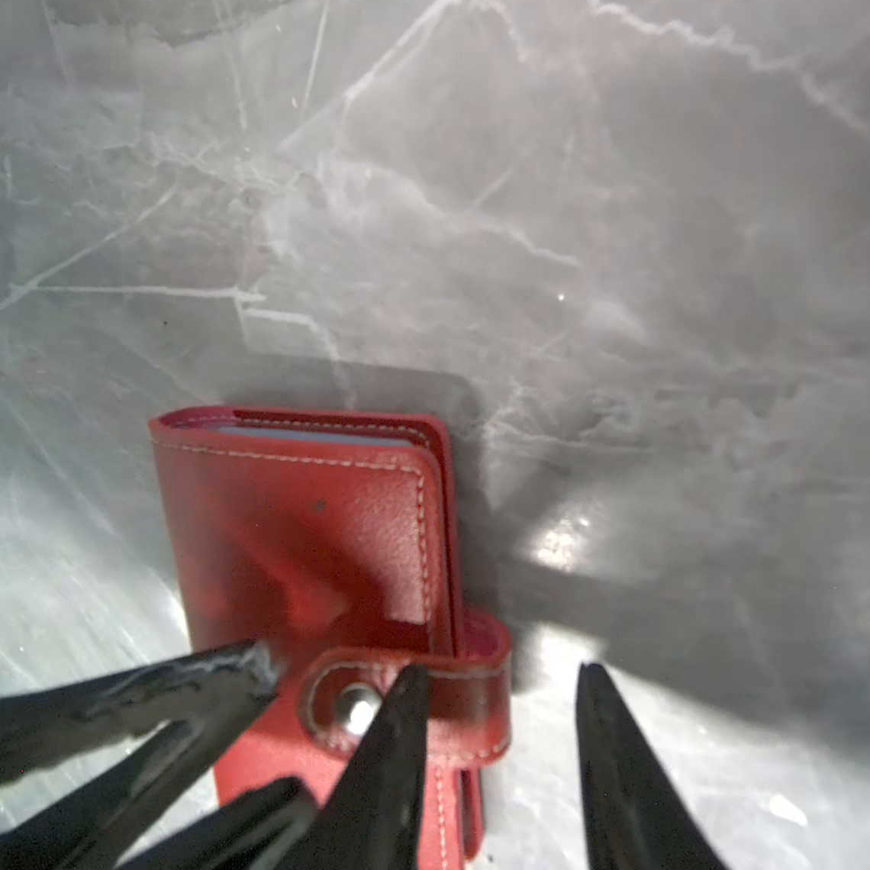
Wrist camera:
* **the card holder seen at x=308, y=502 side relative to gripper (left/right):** left
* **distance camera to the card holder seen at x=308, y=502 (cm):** 10.1
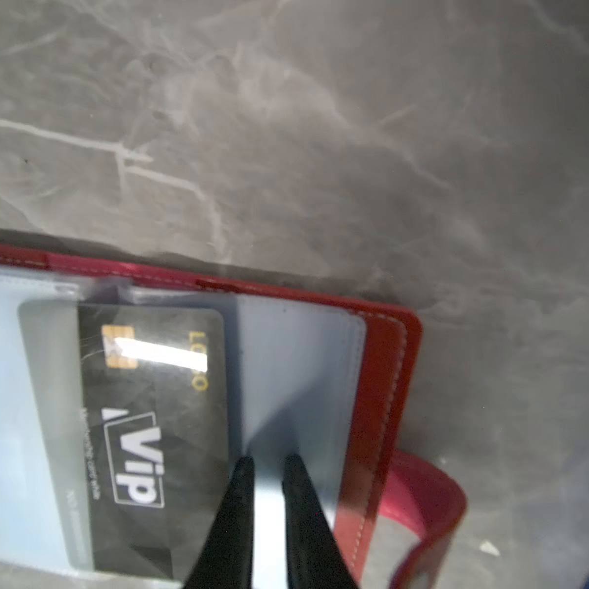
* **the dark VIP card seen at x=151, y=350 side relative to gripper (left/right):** left
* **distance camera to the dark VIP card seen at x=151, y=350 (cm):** 8.8
